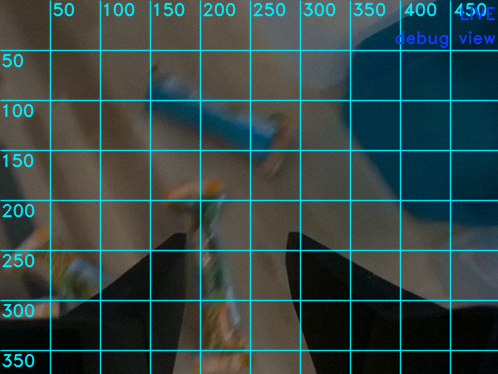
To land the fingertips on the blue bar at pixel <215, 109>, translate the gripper 4 mm to the left, 22 mm up and 156 mm forward.
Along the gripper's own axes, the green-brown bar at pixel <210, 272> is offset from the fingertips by 8 mm to the left, 76 mm down and 94 mm forward.
